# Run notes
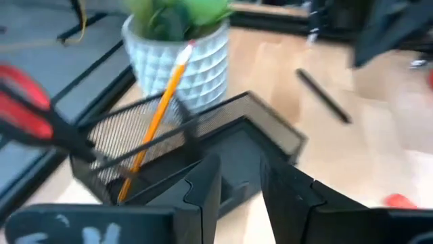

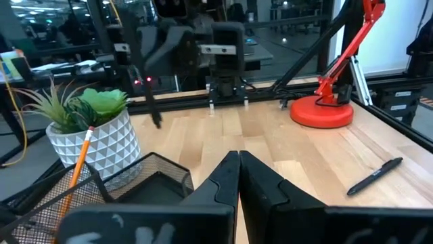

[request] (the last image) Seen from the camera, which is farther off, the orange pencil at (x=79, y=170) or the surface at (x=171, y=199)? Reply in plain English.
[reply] the surface at (x=171, y=199)
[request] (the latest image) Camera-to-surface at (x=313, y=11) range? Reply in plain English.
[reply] Maybe 319.3 centimeters.
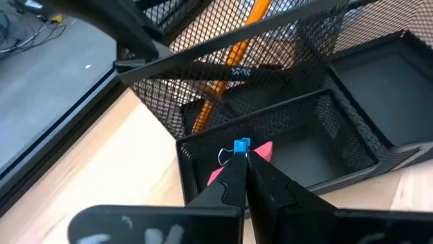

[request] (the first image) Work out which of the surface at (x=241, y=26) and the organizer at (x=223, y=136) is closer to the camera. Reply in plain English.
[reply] That's the organizer at (x=223, y=136).
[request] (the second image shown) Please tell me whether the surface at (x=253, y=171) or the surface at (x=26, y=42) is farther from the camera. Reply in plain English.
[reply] I'd go with the surface at (x=26, y=42).
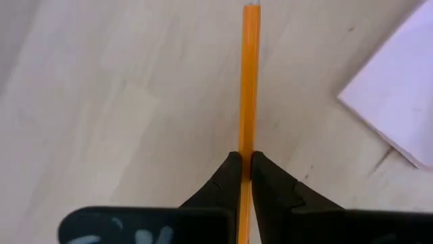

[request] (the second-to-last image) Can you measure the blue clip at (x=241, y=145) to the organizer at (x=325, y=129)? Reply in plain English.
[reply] It's about 8.0 centimeters.
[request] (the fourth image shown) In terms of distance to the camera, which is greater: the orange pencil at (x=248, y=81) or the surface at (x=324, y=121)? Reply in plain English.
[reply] The surface at (x=324, y=121) is more distant.
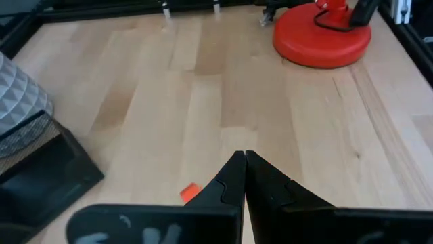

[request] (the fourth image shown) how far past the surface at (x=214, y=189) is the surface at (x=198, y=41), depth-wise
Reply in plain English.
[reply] The surface at (x=198, y=41) is farther by 7.0 centimeters.
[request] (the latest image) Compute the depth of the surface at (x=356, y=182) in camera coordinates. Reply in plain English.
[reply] Somewhere near 23.2 centimeters.
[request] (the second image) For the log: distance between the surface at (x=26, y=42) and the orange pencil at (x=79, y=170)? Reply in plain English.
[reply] approx 378.7 centimeters
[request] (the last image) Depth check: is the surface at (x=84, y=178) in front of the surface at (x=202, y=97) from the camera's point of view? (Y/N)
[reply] Y
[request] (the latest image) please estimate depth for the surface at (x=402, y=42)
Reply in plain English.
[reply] Around 35.1 centimeters.
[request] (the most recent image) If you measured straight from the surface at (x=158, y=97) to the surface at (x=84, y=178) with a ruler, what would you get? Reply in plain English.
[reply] About 14.8 centimeters, straight-line.
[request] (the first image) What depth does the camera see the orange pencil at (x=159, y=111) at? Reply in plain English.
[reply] Somewhere near 21.4 centimeters.
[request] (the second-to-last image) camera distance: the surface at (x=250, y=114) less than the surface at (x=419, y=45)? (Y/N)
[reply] Y
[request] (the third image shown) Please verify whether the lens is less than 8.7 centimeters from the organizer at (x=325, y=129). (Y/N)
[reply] N
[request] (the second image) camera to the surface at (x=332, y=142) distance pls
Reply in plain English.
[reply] Its depth is about 45.3 centimeters.
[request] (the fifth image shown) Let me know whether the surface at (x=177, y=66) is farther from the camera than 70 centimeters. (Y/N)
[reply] N
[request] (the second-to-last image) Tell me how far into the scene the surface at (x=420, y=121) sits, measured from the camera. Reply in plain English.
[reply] Around 13.0 centimeters.
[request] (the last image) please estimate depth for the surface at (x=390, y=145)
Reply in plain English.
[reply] I'd say 25.1 centimeters.
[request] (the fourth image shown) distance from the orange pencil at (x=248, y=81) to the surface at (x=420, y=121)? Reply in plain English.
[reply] roughly 11.4 centimeters
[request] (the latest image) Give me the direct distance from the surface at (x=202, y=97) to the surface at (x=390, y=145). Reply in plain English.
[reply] The distance is about 24.4 centimeters.
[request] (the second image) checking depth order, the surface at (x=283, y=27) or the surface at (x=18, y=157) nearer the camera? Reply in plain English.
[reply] I'd say the surface at (x=18, y=157).
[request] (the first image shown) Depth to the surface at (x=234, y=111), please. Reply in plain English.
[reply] The camera is 31.8 centimeters from the surface at (x=234, y=111).
